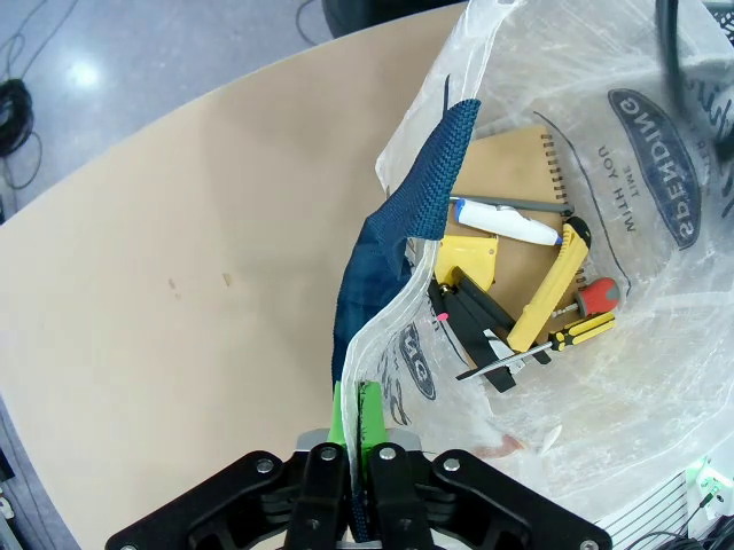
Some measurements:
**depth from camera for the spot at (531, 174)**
The camera is 0.340 m from the spot at (531, 174).

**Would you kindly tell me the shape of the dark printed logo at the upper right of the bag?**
The logo is oval.

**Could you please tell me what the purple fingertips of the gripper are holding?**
The gripper's fingertips are actually green, and they are holding the edge of the bag.

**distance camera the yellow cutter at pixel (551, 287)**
About 0.316 m.

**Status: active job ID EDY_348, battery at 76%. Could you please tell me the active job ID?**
It is EDY_348.

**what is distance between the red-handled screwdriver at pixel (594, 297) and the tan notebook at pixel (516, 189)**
0.116 m

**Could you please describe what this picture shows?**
A black gripper with green fingertips is holding the edge of a translucent bag on a table, and inside the bag are a notebook, a yellow cutter, a screwdriver and other small items.

